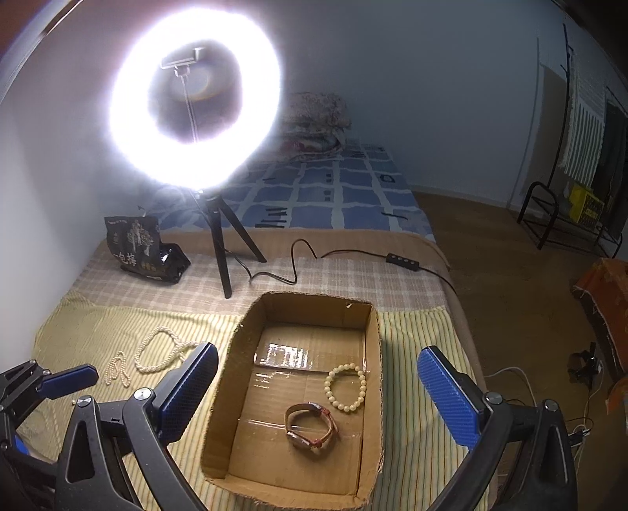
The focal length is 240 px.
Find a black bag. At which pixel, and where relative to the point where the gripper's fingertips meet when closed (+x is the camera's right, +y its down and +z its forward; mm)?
[143, 251], offset (-361, -82, 282)

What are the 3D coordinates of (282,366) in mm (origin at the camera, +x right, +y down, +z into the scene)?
(-47, 128, 315)

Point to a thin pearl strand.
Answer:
(117, 370)

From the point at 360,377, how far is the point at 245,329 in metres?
0.166

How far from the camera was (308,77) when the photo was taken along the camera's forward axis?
3.544 feet

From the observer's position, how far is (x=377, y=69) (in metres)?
1.020

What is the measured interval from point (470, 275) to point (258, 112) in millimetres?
1074

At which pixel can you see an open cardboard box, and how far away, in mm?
(243,346), 302 mm

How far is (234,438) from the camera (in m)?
0.236

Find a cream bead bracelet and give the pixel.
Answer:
(345, 388)

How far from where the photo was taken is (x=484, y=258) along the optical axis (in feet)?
3.391

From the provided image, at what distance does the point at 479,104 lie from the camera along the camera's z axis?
3.378 feet

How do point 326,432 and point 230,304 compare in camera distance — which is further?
point 230,304

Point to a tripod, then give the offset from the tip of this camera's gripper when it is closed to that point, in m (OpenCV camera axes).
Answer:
(220, 251), offset (-0.169, -0.075, 0.272)

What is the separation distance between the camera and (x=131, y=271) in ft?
1.520

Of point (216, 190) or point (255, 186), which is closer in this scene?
point (216, 190)

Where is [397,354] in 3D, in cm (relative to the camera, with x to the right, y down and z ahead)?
(11.8, 11.7, 32.4)

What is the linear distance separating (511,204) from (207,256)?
2154 millimetres

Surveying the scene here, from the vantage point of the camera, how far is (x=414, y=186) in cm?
154.9

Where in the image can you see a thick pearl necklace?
(156, 352)

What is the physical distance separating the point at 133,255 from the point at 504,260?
155.2cm

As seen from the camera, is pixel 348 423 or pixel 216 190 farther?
pixel 216 190

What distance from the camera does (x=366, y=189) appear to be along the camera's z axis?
0.803m
